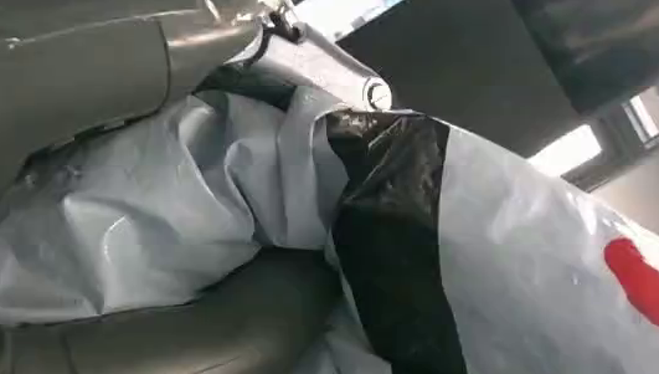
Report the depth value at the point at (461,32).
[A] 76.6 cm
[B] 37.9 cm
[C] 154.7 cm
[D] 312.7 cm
B
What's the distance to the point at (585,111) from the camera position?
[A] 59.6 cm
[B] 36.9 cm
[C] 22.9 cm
B
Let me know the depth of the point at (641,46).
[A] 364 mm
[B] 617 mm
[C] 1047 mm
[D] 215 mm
A
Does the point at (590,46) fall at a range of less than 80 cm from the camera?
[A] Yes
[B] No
A
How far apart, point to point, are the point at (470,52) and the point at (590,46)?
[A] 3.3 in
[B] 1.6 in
A
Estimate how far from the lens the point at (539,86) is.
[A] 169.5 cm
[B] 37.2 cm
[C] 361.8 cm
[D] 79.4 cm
B
